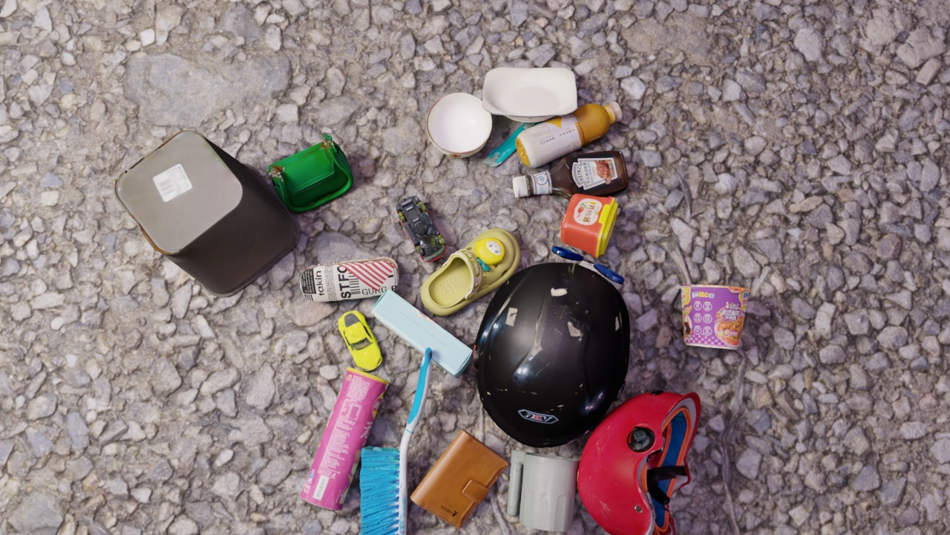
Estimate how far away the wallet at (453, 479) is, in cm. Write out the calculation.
Edge pixels: (486, 446), (433, 514)
True span ≈ 13.4 cm
Span in pixels = √((486 - 433)² + (514 - 446)²) = 86 px
Focal length ≈ 680 px
Depth = focal length · true span / span in pixels = 680 · 13.4 / 86 = 106.0 cm
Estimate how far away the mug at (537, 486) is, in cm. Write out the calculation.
Edge pixels: (545, 455), (537, 529)
True span ≈ 11.5 cm
Span in pixels = √((545 - 537)² + (529 - 455)²) = 74 px
Depth = focal length · true span / span in pixels = 680 · 11.5 / 74 = 105.7 cm
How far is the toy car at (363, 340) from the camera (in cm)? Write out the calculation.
Edge pixels: (346, 312), (374, 369)
True span ≈ 10.6 cm
Span in pixels = √((374 - 346)² + (369 - 312)²) = 64 px
Depth = focal length · true span / span in pixels = 680 · 10.6 / 64 = 112.6 cm
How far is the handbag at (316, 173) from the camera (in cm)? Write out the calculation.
Edge pixels: (278, 196), (346, 156)
True span ≈ 13.2 cm
Span in pixels = √((346 - 278)² + (196 - 156)²) = 79 px
Depth = focal length · true span / span in pixels = 680 · 13.2 / 79 = 113.6 cm
